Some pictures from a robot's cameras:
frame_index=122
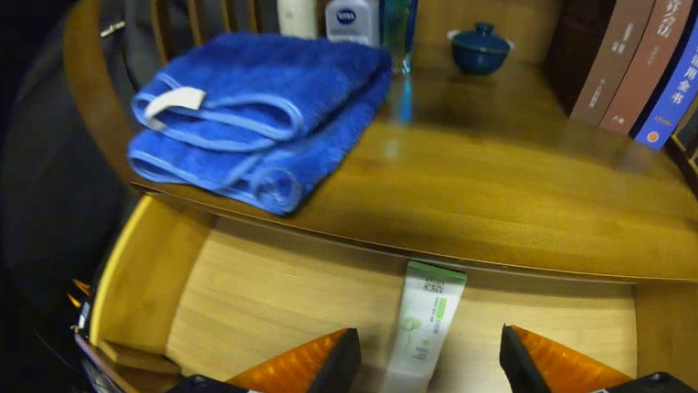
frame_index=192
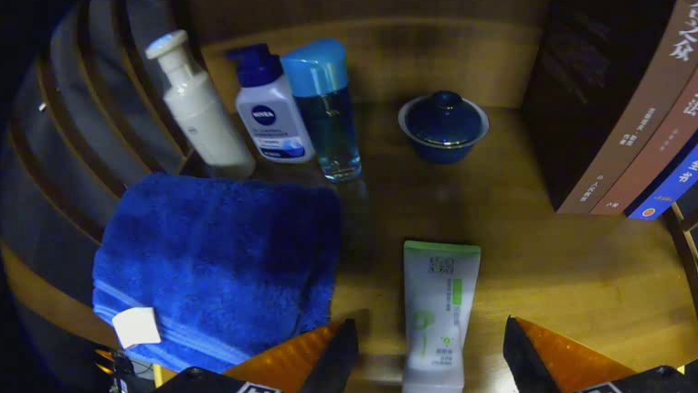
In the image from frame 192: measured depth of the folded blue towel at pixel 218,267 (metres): 0.163
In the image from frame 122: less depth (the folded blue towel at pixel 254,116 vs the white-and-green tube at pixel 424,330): folded blue towel
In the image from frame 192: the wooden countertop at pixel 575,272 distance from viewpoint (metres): 0.172
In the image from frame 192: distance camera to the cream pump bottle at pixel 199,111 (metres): 0.215
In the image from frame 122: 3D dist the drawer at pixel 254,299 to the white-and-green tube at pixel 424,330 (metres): 0.158
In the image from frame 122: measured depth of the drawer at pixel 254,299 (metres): 0.260
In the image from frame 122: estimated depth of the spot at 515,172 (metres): 0.186
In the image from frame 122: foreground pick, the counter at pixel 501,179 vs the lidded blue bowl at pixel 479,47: counter
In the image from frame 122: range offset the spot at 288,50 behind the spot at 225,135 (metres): 0.040
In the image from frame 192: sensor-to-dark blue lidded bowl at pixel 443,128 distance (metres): 0.219
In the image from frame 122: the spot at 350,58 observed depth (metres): 0.204
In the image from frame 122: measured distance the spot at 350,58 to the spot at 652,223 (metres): 0.271
